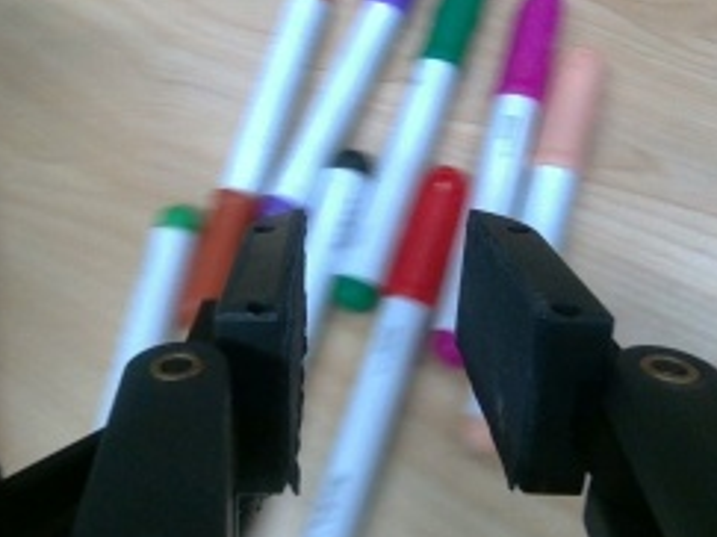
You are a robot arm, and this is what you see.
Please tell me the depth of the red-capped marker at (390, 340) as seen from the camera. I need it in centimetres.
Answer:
roughly 19.5 cm
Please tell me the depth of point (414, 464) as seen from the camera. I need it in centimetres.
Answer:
roughly 20.0 cm
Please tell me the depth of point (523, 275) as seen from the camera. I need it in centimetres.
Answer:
roughly 8.3 cm
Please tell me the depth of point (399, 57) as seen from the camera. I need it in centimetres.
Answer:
roughly 23.5 cm
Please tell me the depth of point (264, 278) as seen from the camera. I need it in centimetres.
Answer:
roughly 8.4 cm
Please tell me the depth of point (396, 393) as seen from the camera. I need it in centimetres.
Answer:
roughly 19.5 cm
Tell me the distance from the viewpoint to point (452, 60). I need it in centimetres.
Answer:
roughly 21.9 cm
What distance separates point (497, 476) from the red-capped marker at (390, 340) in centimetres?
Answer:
roughly 5.1 cm
